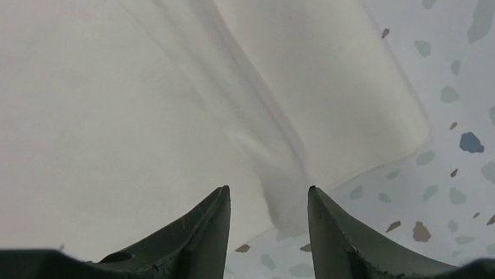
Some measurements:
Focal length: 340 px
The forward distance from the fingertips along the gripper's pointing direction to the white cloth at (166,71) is 6.9 cm.
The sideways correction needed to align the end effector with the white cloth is 5.5 cm left.
